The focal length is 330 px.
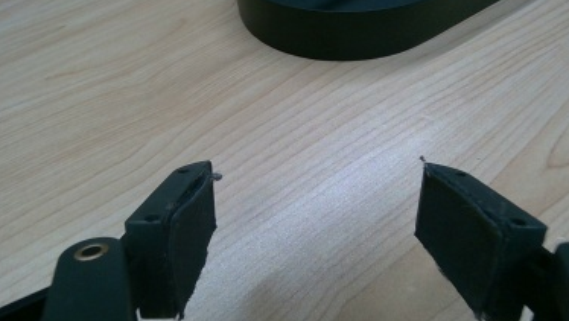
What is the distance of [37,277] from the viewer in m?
0.131

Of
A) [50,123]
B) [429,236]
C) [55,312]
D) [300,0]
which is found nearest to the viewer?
[55,312]

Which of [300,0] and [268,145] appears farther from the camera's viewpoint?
[300,0]

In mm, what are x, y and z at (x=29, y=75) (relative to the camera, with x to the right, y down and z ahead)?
(-165, -55, 211)

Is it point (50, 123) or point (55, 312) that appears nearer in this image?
point (55, 312)

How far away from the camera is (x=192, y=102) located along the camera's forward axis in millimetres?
184

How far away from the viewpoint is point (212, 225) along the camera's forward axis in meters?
0.096

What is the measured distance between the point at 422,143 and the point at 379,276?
67mm

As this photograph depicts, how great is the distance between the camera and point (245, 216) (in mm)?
140

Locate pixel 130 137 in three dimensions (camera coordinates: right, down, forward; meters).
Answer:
(-0.081, -0.012, 0.172)

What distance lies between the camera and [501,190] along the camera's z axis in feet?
0.447

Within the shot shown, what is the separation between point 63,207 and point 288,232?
10.5 centimetres

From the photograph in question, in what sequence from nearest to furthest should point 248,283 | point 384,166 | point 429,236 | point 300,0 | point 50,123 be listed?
1. point 429,236
2. point 248,283
3. point 384,166
4. point 50,123
5. point 300,0

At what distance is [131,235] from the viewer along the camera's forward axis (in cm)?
6.7

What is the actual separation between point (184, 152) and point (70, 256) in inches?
4.06

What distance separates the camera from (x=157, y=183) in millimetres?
154

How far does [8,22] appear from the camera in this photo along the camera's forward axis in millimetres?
252

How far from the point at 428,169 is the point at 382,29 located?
0.374 feet

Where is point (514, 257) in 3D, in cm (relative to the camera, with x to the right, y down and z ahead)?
(4.7, 2.0, 6.7)

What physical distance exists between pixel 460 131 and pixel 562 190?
0.046 m

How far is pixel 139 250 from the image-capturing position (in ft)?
0.223

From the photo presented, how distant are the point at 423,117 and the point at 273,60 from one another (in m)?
0.093

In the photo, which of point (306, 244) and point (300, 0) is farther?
point (300, 0)
